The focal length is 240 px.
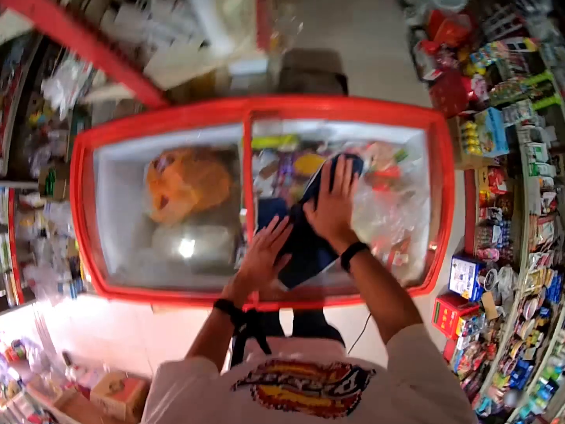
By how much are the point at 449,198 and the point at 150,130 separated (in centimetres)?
101.6

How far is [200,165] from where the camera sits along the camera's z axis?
0.75 m

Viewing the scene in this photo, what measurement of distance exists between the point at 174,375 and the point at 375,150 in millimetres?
797

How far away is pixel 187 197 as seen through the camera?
2.395ft

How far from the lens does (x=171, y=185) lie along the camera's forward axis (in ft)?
2.33

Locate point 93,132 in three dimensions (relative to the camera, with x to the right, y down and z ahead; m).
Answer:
(-0.647, -0.291, 0.610)

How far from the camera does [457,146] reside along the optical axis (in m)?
1.23

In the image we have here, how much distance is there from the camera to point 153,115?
2.450 ft

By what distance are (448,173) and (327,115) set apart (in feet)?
1.36

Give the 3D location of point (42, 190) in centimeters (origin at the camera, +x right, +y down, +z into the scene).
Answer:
(-167.1, -18.5, 104.3)

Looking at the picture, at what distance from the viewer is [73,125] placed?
1.13 meters

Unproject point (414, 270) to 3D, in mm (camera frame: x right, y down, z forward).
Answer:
(473, 198, 743)

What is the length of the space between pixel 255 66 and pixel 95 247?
2.894 ft

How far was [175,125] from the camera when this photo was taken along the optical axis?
76.0 centimetres

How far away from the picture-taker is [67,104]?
37.9 centimetres

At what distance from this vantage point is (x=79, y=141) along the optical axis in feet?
1.85

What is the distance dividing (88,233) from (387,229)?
3.153ft
